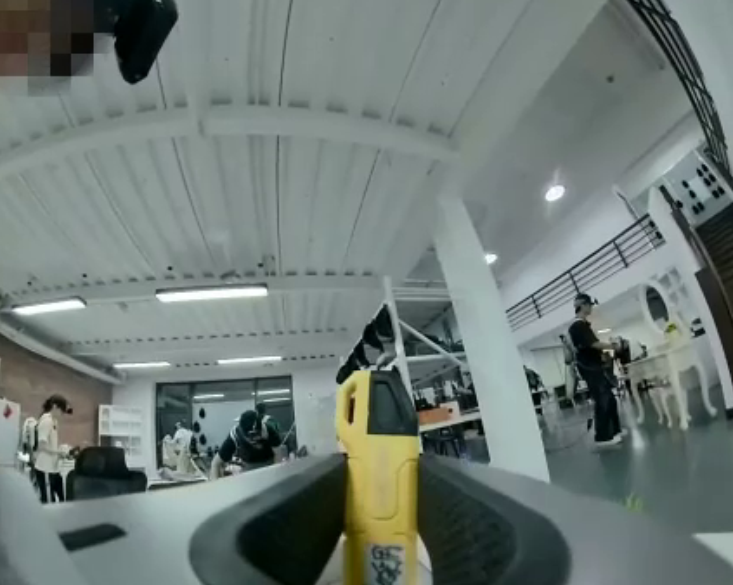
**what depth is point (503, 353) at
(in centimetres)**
Around 144 centimetres.

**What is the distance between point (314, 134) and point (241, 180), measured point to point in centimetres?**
Around 81 centimetres.

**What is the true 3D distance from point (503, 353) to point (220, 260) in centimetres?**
Around 293 centimetres.

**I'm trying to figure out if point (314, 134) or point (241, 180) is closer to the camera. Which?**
Point (314, 134).

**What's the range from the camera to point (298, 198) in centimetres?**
Around 227 centimetres.

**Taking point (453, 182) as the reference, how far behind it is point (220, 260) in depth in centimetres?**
Around 86 centimetres.

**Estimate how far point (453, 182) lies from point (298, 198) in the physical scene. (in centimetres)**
Around 131 centimetres.

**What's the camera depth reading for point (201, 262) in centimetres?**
Around 275 centimetres.

